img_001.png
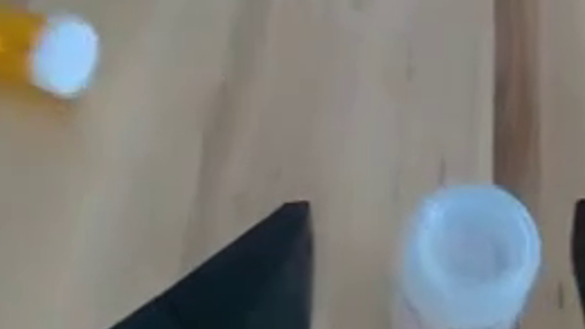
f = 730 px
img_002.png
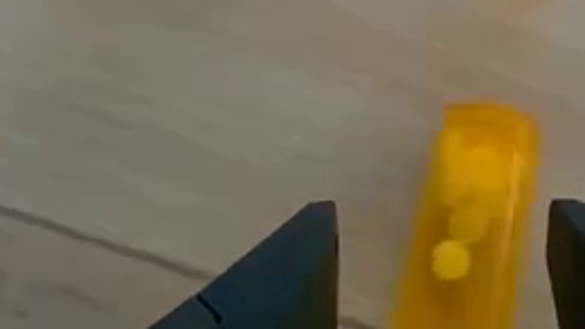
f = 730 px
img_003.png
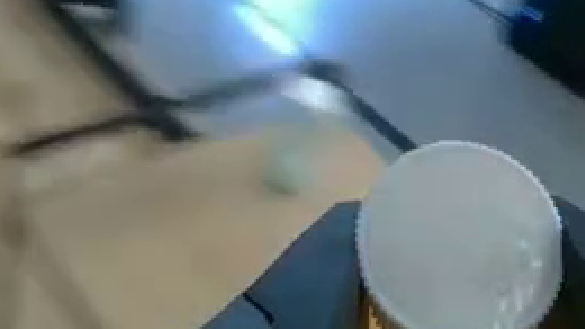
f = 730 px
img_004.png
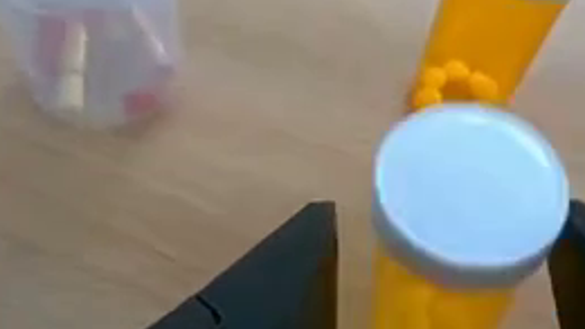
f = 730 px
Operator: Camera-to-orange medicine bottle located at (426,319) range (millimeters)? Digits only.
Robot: 104
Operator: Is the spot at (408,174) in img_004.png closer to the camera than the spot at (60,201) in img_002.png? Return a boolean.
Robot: True
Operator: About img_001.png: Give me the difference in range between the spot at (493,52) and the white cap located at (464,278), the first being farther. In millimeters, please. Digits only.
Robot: 107
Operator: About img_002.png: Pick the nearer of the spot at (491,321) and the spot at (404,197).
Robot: spot at (491,321)
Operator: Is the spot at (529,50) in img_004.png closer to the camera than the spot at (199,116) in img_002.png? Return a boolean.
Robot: True
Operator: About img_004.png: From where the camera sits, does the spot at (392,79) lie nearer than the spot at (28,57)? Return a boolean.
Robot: False
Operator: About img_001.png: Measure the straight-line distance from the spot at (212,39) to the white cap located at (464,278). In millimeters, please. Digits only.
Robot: 154
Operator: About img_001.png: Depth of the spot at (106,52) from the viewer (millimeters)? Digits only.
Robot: 278
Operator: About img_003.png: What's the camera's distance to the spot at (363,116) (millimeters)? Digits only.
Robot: 2281
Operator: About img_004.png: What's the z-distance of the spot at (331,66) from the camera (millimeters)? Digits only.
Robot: 179
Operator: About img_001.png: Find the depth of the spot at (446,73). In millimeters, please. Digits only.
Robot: 264
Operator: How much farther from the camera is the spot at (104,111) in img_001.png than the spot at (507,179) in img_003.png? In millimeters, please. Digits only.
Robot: 174
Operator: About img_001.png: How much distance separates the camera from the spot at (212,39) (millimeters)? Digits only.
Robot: 279
